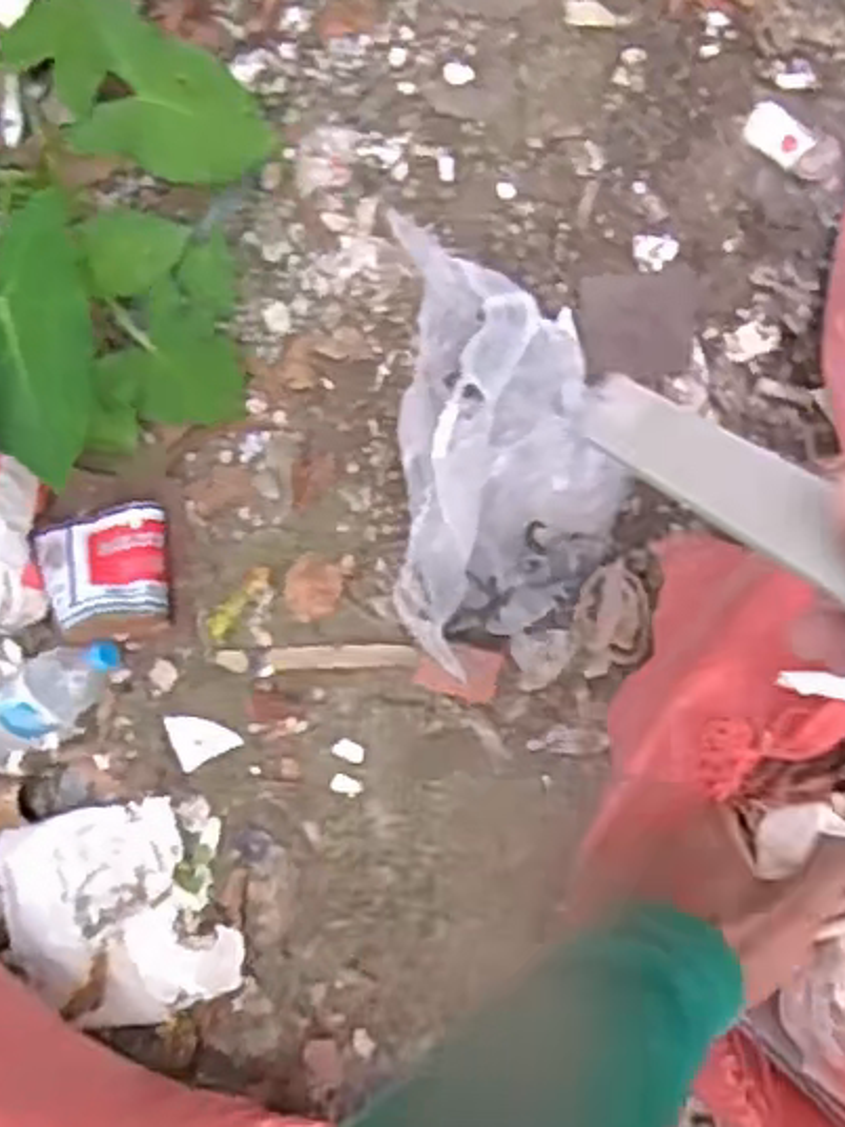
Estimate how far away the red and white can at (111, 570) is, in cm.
127.8
